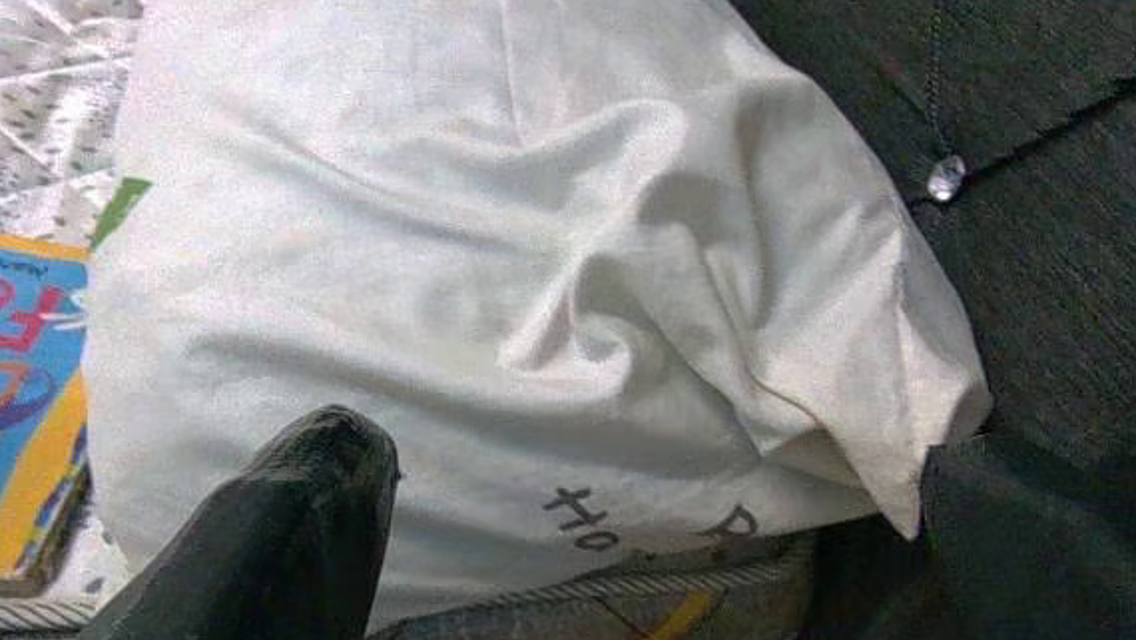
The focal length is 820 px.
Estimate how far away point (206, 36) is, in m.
0.350
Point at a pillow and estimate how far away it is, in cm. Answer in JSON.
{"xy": [533, 268], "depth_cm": 27.3}
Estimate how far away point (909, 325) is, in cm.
28.2
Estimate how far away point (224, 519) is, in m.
0.070
